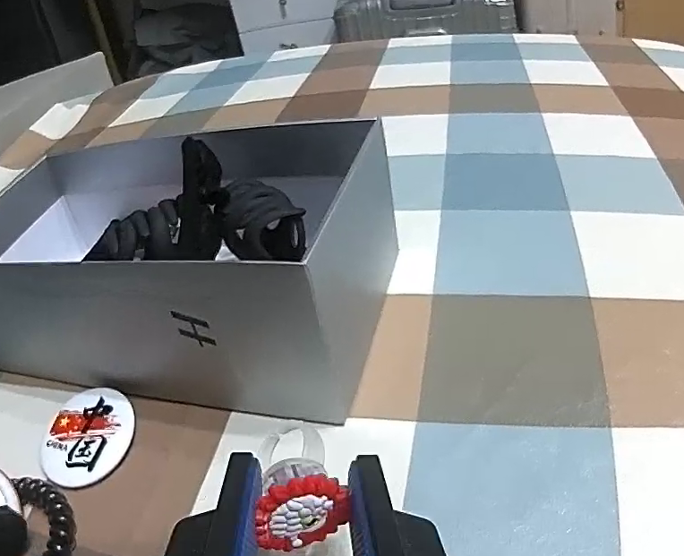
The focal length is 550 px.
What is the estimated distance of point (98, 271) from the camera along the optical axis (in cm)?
15.8

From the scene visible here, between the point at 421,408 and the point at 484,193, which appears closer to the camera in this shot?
the point at 421,408

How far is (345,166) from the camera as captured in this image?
22.3 cm

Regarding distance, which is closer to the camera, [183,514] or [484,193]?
[183,514]

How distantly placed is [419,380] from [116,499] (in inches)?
4.33

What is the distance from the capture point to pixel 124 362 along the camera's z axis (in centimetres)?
18.5

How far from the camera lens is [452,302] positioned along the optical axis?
0.695 ft

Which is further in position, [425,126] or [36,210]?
[425,126]

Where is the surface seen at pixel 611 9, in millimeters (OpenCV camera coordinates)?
(786, -790, 1329)

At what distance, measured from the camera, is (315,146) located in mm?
219

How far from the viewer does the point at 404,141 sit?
33.2 centimetres

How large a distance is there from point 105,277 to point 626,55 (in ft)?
1.578

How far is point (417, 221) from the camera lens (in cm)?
25.9

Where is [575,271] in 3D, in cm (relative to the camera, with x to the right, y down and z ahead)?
(9.6, -0.4, 21.4)

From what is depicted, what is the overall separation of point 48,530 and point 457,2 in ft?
4.564

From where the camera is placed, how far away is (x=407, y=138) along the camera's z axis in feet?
1.103

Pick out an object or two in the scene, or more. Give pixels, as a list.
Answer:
- red-and-white flower ring [298,511]

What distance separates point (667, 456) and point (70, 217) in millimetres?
297
